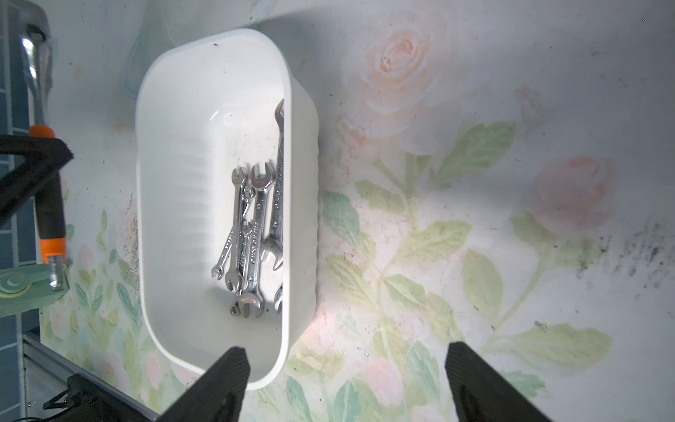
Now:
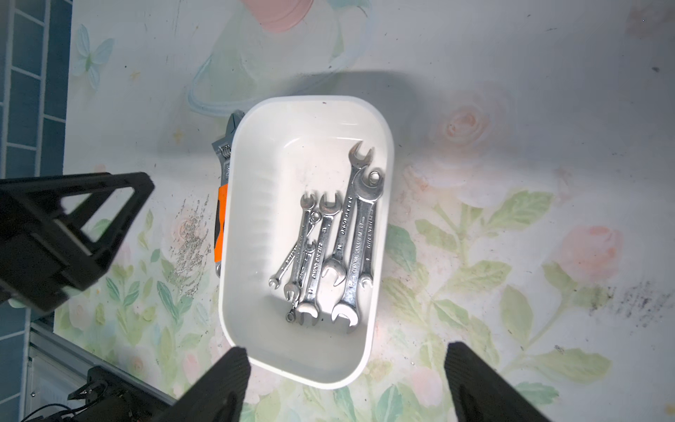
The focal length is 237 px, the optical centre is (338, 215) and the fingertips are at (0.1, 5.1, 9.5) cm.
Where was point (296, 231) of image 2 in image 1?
[231, 211]
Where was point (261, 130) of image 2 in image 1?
[171, 97]
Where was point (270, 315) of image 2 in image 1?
[214, 310]
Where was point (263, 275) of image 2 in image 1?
[204, 265]
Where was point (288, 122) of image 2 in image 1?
[200, 84]
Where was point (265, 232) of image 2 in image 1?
[201, 217]
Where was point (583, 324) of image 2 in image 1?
[569, 290]
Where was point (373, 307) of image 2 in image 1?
[286, 286]
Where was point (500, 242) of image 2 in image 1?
[455, 195]
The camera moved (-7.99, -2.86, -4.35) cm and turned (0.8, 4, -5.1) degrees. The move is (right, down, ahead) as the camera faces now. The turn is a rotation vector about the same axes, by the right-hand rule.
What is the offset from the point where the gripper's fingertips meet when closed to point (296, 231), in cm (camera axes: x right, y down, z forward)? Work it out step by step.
In image 1: (231, 211)
Lens distortion: small
With the camera's turn undone = (231, 211) rotated by (-0.8, -4, 5.1) degrees = (211, 204)
Disparity in x = 211 - 296 = -85 px
Pixels from centre = 211 - 338 = -127 px
Depth = (focal length * move right - pixels from centre * move ahead) / disparity = (237 * (-7.99) - (-127) * (-4.35)) / (-85) = (-1893.63 - 552.45) / (-85) = -2446.08 / (-85) = 28.8 cm
Right of the camera ~ -5.0 cm
Down from the camera ~ 1.8 cm
Offset = (right, down, depth) - fingertips = (-5.0, 1.8, 28.8) - (0.1, 5.1, 9.5) = (-5.1, -3.3, 19.3) cm
Is that point where the fingertips would close? no
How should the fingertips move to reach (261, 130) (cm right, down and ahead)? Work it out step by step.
In image 1: (171, 97)
Lens distortion: small
With the camera's turn undone = (171, 97) rotated by (-0.8, -4, 5.1) degrees = (158, 79)
Disparity in x = 158 - 261 = -103 px
Pixels from centre = 158 - 338 = -180 px
Depth = (focal length * move right - pixels from centre * move ahead) / disparity = (237 * (-7.99) - (-180) * (-4.35)) / (-103) = (-1893.63 - 783) / (-103) = -2676.63 / (-103) = 26.0 cm
Right of the camera ~ -8.4 cm
Down from the camera ~ -8.7 cm
Offset = (right, down, depth) - fingertips = (-8.4, -8.7, 26.0) - (0.1, 5.1, 9.5) = (-8.5, -13.8, 16.5) cm
Is that point where the fingertips would close? no
